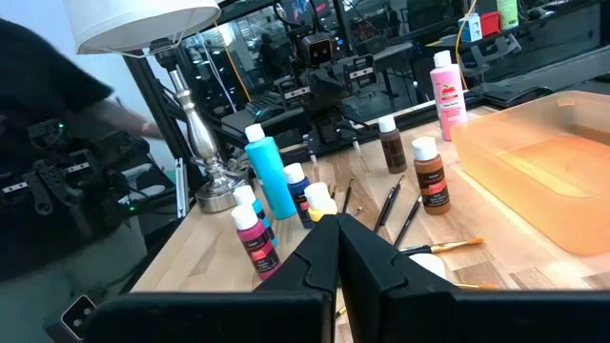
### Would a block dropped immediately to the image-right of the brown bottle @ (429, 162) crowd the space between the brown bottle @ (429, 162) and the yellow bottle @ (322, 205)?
No

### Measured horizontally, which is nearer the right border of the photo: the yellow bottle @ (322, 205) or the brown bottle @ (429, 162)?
The brown bottle

